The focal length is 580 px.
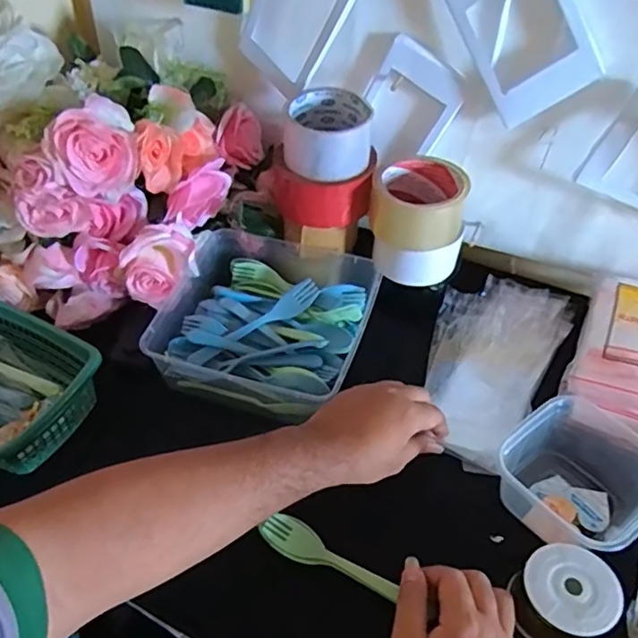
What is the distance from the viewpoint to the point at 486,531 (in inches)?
19.34

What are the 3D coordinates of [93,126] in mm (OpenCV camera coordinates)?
(-205, -169, 539)

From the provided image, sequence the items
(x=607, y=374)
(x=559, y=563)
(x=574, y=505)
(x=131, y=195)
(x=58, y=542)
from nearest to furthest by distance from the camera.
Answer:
(x=58, y=542) → (x=559, y=563) → (x=574, y=505) → (x=607, y=374) → (x=131, y=195)

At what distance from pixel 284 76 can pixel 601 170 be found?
13.18 inches

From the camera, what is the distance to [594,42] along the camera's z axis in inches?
21.84

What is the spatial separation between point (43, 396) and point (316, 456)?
0.305m

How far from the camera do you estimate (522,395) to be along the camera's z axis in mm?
598

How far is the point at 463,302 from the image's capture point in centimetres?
66.3

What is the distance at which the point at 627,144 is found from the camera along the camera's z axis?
1.871 ft

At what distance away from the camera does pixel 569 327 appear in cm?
63.6

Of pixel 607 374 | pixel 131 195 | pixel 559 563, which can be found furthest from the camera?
pixel 131 195

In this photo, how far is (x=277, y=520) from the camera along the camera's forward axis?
1.551ft

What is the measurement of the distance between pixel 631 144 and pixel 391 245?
224mm

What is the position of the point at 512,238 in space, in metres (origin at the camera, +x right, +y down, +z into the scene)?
(0.215, -0.085, 0.697)

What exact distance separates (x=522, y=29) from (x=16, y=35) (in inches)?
18.63

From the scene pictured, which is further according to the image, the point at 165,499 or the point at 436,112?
the point at 436,112

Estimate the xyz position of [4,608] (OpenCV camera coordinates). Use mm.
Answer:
(-166, 152, 275)

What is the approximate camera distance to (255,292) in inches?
26.35

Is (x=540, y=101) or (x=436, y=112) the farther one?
(x=436, y=112)

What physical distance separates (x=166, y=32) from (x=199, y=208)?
22.5cm

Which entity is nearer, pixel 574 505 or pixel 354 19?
pixel 574 505

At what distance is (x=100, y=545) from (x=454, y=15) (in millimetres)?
542

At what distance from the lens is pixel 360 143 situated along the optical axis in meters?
0.600
